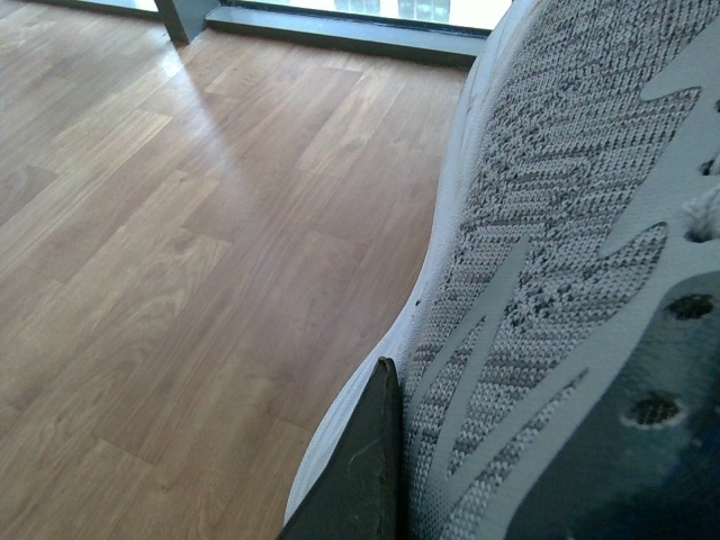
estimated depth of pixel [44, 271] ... 0.786 m
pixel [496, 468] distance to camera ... 0.061 m
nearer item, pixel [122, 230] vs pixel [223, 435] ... Pixel [223, 435]
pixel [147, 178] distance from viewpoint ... 0.904 m
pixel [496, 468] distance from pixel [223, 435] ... 0.576 m
